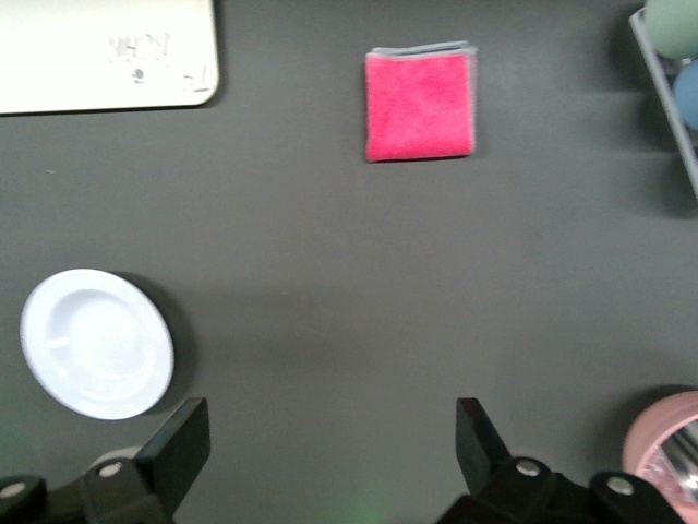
Is the statement that the white plate seen at (95,337) outsizes the pink cloth seen at (420,95) in real life untrue?
Options: no | yes
no
Which way should the wrist camera pan, left or right, to push the white plate seen at (95,337) out of the image soonest?
Options: left | right
right
